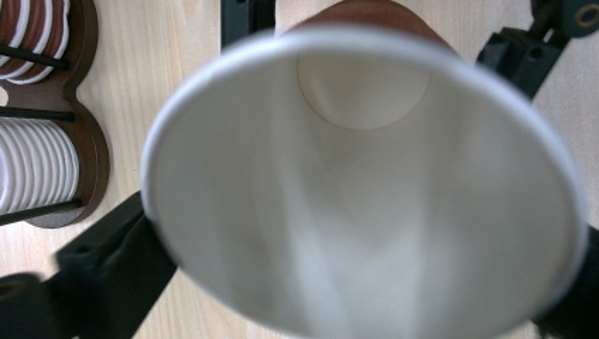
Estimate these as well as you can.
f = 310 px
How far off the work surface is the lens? About 19.4 cm.
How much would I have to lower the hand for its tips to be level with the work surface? About 8.2 cm.
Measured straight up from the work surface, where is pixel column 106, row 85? About 0.0 cm.
